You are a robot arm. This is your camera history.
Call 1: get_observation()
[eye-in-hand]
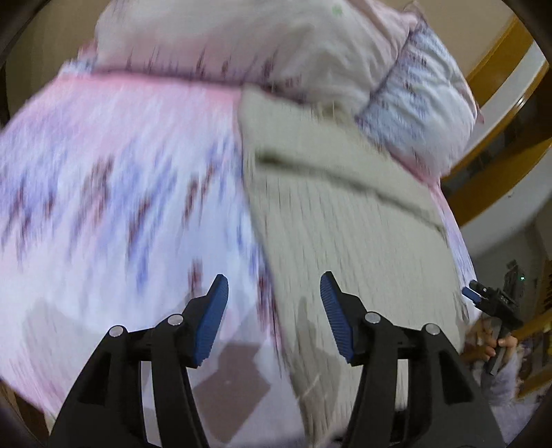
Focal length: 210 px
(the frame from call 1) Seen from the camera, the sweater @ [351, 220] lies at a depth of 9.1 in.
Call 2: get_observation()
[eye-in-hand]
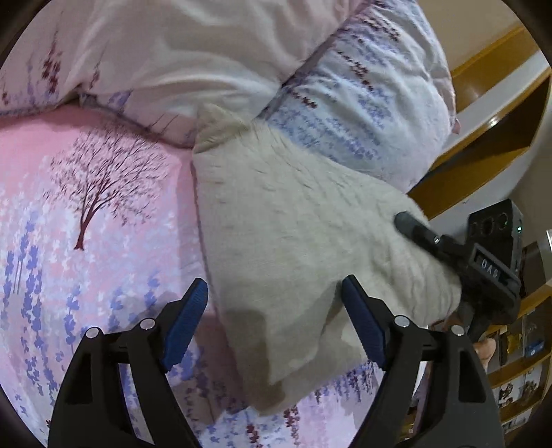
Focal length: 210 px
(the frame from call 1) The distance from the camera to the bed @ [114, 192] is 5.2 in.
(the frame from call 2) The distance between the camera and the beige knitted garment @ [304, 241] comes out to 5.2 in.
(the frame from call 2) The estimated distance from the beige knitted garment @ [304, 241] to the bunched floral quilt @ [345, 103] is 7.7 in.
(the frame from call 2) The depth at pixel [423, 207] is 54.2 in.
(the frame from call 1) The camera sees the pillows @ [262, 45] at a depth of 8.7 in.
